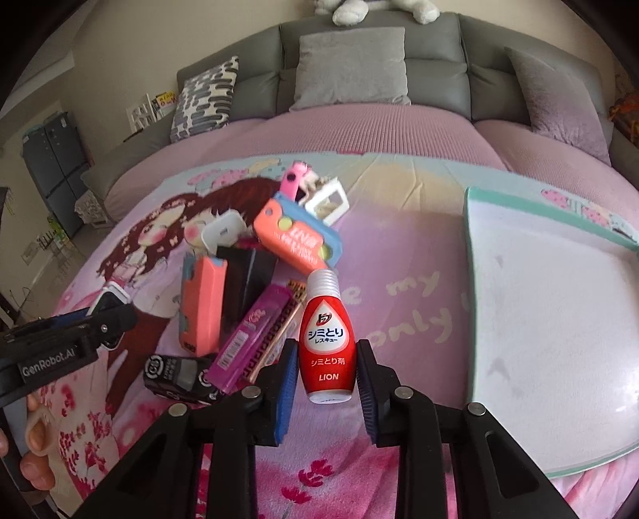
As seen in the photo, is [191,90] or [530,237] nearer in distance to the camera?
[530,237]

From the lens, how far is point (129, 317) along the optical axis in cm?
13.4

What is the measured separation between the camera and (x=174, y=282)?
22.3 cm

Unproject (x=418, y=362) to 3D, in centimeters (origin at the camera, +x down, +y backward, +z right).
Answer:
(5.0, -13.9, 5.9)

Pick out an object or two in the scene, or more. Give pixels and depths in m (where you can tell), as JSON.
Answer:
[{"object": "red bottle", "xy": [328, 339], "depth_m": 0.106}, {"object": "teal-rimmed tray", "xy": [476, 280]}]

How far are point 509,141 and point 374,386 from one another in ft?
2.21

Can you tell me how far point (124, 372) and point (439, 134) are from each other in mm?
628

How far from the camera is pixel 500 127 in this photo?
0.49m

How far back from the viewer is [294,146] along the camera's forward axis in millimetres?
437

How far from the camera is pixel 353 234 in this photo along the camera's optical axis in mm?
221

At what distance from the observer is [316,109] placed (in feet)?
2.09

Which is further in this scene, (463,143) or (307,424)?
(463,143)

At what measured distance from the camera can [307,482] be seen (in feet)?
0.33

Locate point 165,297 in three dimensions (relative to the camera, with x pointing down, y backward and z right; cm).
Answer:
(1.6, -21.0, -15.9)

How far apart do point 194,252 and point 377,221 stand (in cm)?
20.2

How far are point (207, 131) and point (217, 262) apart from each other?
1.01 metres

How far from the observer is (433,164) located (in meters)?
0.29

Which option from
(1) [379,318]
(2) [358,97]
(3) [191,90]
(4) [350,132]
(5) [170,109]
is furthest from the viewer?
(5) [170,109]
